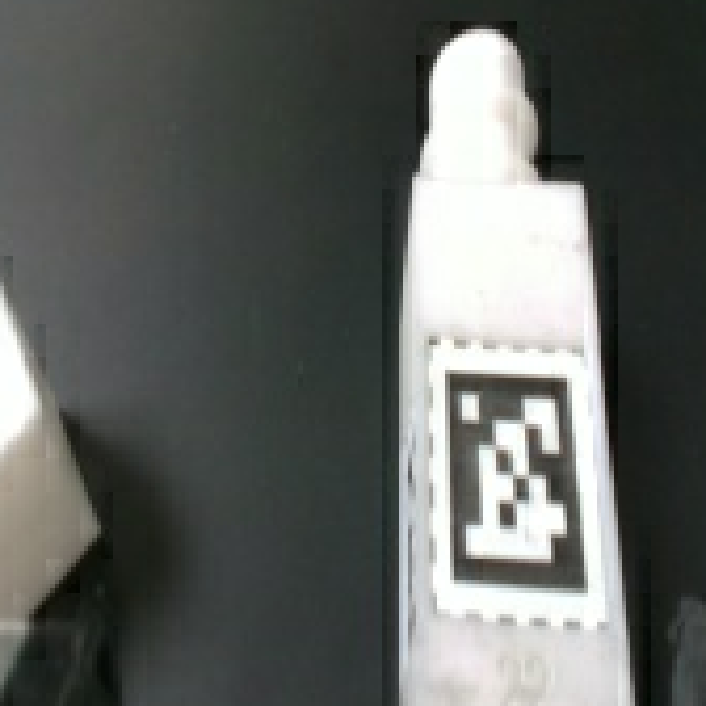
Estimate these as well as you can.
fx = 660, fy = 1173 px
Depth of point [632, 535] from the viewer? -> Roughly 5.1 inches.
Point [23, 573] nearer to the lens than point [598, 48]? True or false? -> True
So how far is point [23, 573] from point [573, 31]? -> My estimate is 5.5 inches.
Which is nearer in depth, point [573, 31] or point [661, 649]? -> Point [661, 649] is nearer the lens.
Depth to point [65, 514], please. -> 4.6 inches from the camera.
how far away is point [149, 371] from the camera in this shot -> Close to 5.4 inches.
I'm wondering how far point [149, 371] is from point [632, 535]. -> It comes to 3.9 inches.
